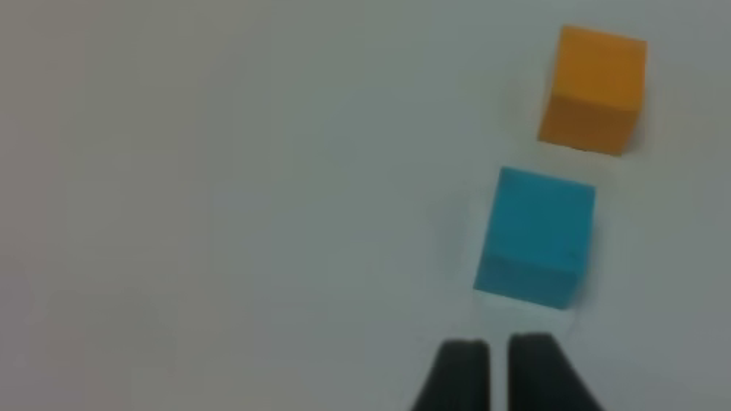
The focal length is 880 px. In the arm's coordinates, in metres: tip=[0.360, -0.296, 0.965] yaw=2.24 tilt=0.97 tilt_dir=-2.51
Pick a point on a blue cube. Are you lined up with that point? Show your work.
Blue cube: pixel (534, 233)
Spot straight below the gripper: below the image
Gap right in the image ~ 0.036 m
Gap up in the image ~ 0.126 m
Image right, in the arm's axes = (cos(yaw), sin(yaw)) = (cos(2.24), sin(2.24)) = (-0.620, 0.784)
Image up, in the arm's axes = (-sin(yaw), cos(yaw)) = (-0.784, -0.620)
Move = gap right * image right + gap up * image up = 0.036 * (-0.620, 0.784) + 0.126 * (-0.784, -0.620) = (-0.121, -0.050) m
Goal = tip + move = (0.360, -0.296) + (-0.121, -0.050) = (0.239, -0.346) m
Length of the move = sqrt((-0.121)**2 + (-0.050)**2) = 0.131 m
Lined up (within 0.02 m)? 0.131 >= 0.02, so no
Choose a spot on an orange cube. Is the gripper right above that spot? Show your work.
Orange cube: pixel (593, 89)
Spot straight below the gripper: below the image
Gap right in the image ~ 0.066 m
Gap up in the image ~ 0.196 m
Image right, in the arm's axes = (cos(yaw), sin(yaw)) = (cos(2.24), sin(2.24)) = (-0.620, 0.784)
Image up, in the arm's axes = (-sin(yaw), cos(yaw)) = (-0.784, -0.620)
Move = gap right * image right + gap up * image up = 0.066 * (-0.620, 0.784) + 0.196 * (-0.784, -0.620) = (-0.195, -0.070) m
Goal = tip + move = (0.360, -0.296) + (-0.195, -0.070) = (0.165, -0.366) m
Length of the move = sqrt((-0.195)**2 + (-0.070)**2) = 0.207 m
Lined up (within 0.02 m)? 0.207 >= 0.02, so no
